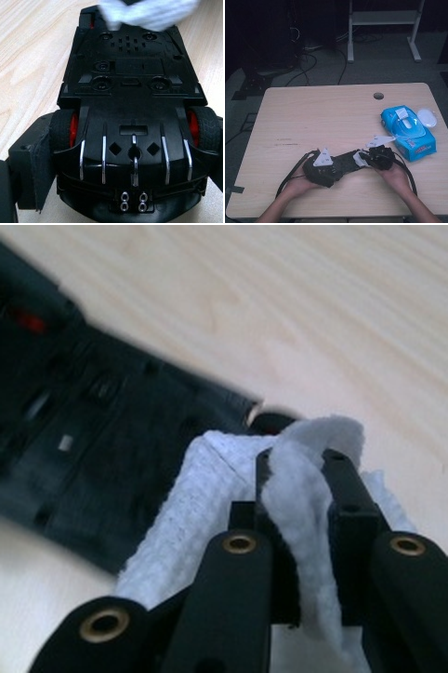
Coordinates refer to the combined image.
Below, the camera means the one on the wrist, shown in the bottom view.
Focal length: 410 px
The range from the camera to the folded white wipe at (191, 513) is 8.7 cm.
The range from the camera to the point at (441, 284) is 19.5 cm.
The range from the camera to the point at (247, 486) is 8.9 cm.
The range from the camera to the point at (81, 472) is 11.5 cm.
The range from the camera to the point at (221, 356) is 17.9 cm.
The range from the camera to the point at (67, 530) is 11.1 cm.
